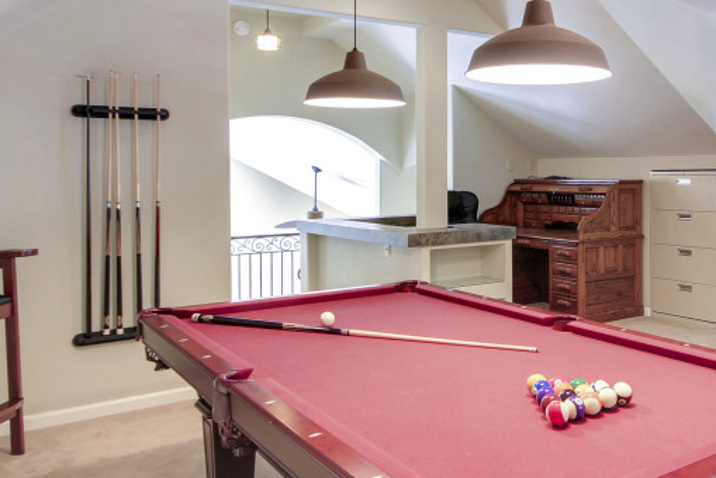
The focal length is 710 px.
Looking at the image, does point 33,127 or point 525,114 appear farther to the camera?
point 525,114

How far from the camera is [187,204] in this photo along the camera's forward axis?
13.7ft

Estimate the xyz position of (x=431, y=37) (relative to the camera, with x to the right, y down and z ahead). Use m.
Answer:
(0.52, -1.41, 4.91)

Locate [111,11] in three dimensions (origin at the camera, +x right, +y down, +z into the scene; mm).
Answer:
(-1222, -1173, 3928)

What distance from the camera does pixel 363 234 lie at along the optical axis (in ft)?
16.1

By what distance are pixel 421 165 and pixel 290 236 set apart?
10.7ft

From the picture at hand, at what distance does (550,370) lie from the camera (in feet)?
6.30

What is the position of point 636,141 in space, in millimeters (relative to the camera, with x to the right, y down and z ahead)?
(2414, -846, 5834)

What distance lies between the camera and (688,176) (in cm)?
548

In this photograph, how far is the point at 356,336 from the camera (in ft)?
8.10

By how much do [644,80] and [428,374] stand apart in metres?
3.82

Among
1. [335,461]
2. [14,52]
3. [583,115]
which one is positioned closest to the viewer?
[335,461]

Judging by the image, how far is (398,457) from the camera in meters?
1.41

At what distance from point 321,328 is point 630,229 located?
4.10m

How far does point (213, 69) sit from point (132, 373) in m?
1.70

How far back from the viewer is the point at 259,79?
24.9ft

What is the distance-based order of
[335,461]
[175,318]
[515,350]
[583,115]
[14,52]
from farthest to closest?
[583,115]
[14,52]
[175,318]
[515,350]
[335,461]

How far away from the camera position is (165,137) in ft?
13.4

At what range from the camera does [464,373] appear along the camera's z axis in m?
1.96

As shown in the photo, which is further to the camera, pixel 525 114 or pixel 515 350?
pixel 525 114

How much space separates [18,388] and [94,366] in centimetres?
46

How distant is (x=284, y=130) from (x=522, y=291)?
387 centimetres

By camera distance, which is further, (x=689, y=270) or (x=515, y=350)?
(x=689, y=270)
